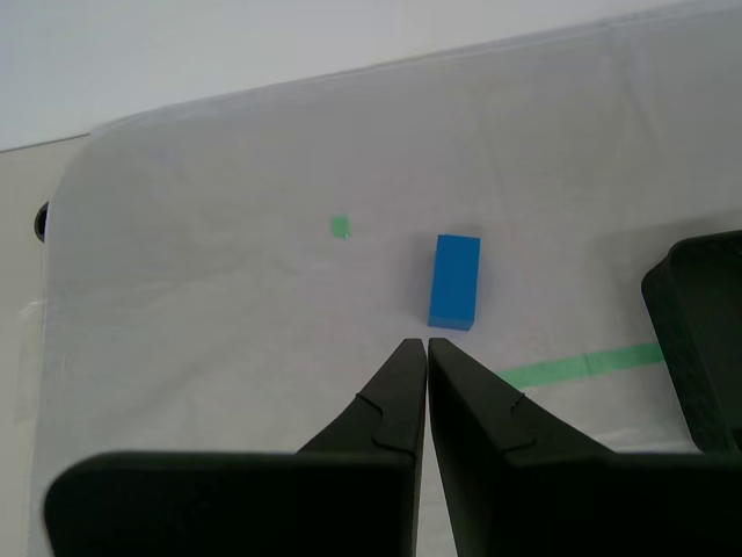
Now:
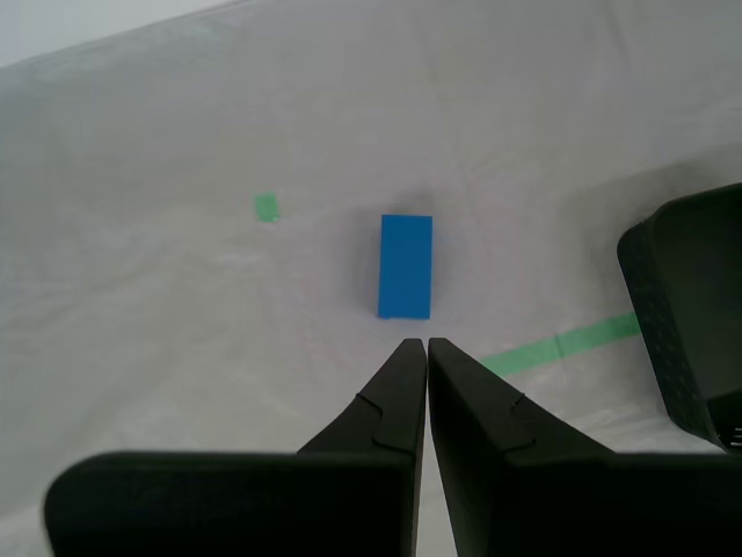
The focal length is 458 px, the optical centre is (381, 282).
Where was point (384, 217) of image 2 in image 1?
[440, 237]
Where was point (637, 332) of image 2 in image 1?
[660, 360]
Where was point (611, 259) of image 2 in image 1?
[636, 294]
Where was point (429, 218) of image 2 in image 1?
[478, 240]
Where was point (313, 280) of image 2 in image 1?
[372, 288]
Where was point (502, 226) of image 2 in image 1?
[539, 258]
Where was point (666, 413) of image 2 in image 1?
[690, 438]
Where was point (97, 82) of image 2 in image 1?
[218, 124]
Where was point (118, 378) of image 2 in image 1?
[195, 356]
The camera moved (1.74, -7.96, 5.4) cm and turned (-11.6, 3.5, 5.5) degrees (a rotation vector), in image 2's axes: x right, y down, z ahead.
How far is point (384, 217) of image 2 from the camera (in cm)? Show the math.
Match in image 1: (440, 237)
Lens distortion: small
Without the rotation = (440, 237) rotated by (11.6, -3.5, -5.5) degrees = (404, 136)
Parallax in y = 136 − 217 = -81 px
Pixels from centre = 136 − 282 = -146 px
Depth = (focal length × move down − pixels from centre × move ahead) ÷ parallax = (458 × (-7.96) − (-146) × 5.4) ÷ (-81) = (-3645.68 − (-788.4)) ÷ (-81) = -2857.28 ÷ (-81) = 35.3 cm
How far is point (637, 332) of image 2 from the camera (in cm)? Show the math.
Match in image 1: (660, 360)
Lens distortion: small
Without the rotation = (660, 360) rotated by (11.6, -3.5, -5.5) degrees = (623, 241)
Parallax in y = 241 − 332 = -91 px
Pixels from centre = 241 − 282 = -41 px
Depth = (focal length × move down − pixels from centre × move ahead) ÷ parallax = (458 × (-7.96) − (-41) × 5.4) ÷ (-91) = (-3645.68 − (-221.4)) ÷ (-91) = -3424.28 ÷ (-91) = 37.6 cm
